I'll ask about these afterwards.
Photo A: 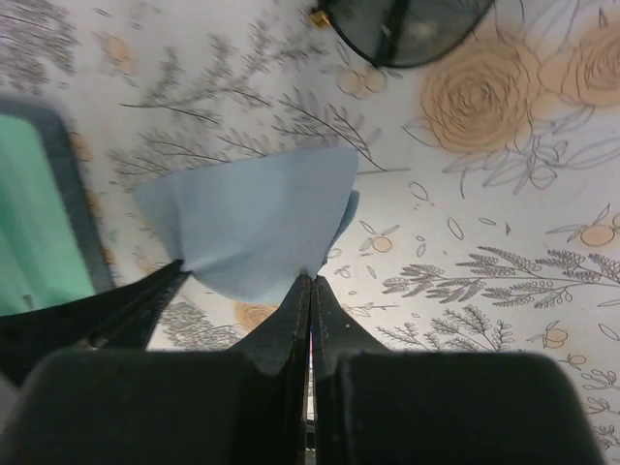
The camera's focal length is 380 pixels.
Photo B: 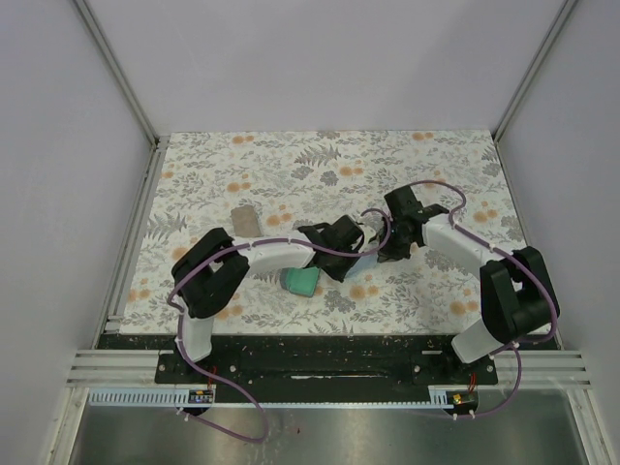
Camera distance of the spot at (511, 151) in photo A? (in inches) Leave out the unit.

5.7

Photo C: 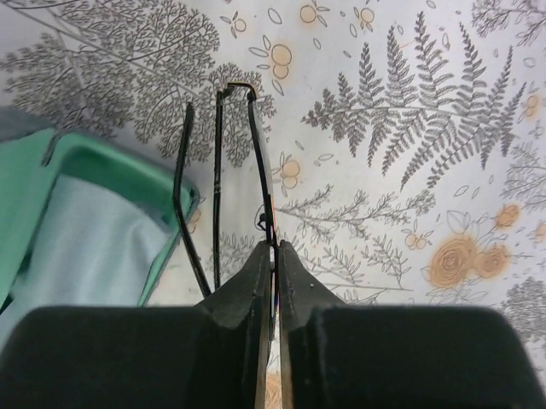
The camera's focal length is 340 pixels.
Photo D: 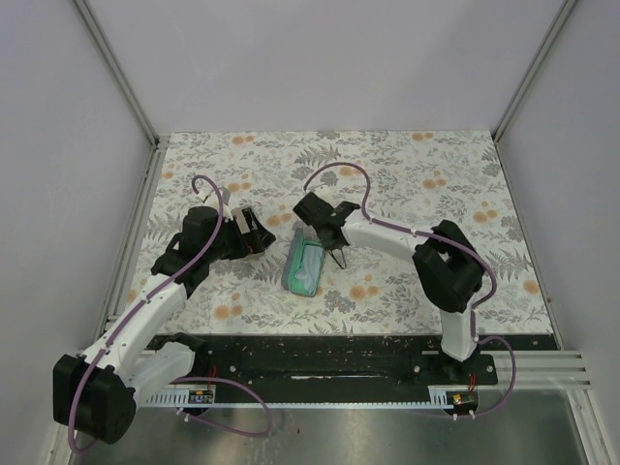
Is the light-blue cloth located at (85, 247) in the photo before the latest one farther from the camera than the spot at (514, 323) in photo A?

No.

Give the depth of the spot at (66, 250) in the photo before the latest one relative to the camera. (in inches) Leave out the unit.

5.8

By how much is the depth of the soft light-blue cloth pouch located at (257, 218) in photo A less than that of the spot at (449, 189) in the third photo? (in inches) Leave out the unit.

1.3

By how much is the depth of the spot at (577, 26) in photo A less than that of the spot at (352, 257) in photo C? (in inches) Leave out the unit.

4.1

